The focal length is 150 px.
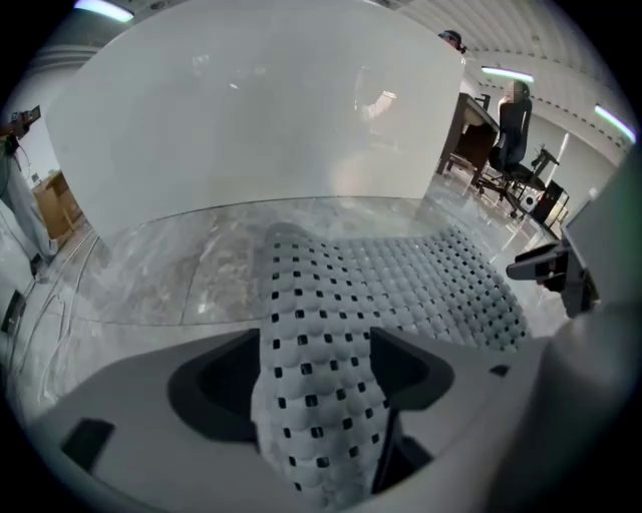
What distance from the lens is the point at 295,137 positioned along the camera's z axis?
0.311m

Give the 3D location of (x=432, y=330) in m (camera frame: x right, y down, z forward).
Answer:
(0.133, 0.086, 0.142)

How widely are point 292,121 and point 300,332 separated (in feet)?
1.370

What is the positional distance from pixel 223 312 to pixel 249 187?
1.084 ft

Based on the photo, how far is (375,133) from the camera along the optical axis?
33.5 cm

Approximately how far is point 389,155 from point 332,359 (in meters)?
0.527

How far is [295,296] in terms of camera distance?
0.153m

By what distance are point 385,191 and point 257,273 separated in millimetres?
478

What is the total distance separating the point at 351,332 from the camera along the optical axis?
13.7 centimetres

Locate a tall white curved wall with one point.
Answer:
(260, 121)

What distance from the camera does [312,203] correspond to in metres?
0.409

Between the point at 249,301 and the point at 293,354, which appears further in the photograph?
the point at 249,301

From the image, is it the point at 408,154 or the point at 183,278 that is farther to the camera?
the point at 408,154

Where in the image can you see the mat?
(401, 280)

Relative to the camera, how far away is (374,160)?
39.4cm

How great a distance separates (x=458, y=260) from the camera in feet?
0.912

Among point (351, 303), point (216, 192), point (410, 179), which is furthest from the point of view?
point (410, 179)

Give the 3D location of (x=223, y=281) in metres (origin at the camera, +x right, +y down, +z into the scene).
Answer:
(-0.155, 0.039, 0.221)

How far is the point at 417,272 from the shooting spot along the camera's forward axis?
0.835ft
